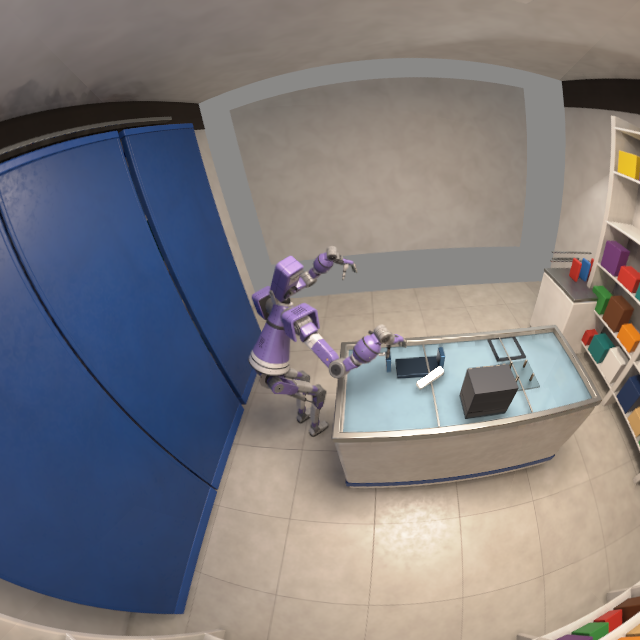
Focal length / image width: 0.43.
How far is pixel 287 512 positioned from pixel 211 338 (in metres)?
1.476

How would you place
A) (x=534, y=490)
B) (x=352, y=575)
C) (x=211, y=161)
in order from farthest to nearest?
(x=211, y=161)
(x=534, y=490)
(x=352, y=575)

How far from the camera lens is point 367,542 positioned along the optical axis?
1384mm

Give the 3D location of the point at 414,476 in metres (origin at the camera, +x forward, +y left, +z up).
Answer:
(1.496, -0.609, -1.009)

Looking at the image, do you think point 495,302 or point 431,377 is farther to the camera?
point 495,302

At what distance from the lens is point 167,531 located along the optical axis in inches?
46.74

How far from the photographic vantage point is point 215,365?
2110mm

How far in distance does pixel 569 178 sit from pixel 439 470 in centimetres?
387.7

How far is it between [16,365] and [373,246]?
4859 millimetres

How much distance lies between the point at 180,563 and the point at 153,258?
6.812 ft

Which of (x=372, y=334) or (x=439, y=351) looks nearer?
(x=372, y=334)

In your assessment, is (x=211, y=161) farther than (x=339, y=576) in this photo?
Yes

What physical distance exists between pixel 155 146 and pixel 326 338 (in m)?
2.558

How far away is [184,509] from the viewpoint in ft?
4.617

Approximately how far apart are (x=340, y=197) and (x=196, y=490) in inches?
172.05

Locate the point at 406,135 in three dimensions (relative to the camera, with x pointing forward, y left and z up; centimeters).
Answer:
(341.6, -133.4, 284.6)

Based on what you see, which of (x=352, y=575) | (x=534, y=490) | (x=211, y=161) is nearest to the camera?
(x=352, y=575)

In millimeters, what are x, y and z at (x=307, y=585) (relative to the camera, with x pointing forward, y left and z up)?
(1182, 81, -1724)

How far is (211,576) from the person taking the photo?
1237mm

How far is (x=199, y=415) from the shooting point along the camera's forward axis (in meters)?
1.810

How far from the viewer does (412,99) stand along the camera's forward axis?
3.027m

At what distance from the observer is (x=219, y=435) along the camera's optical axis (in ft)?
6.634

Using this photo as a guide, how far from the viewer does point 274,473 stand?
193.2 centimetres
